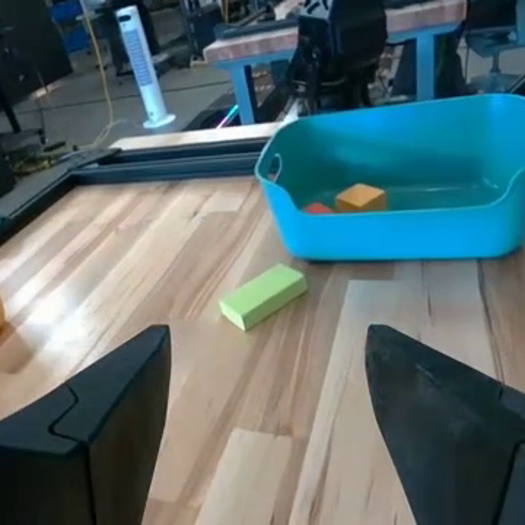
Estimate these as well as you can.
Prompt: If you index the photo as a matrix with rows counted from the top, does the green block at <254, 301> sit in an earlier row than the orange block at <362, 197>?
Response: no

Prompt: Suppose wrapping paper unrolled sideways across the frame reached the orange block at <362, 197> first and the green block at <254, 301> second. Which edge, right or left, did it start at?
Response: right

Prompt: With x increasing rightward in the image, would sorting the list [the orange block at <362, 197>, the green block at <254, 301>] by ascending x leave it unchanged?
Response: no

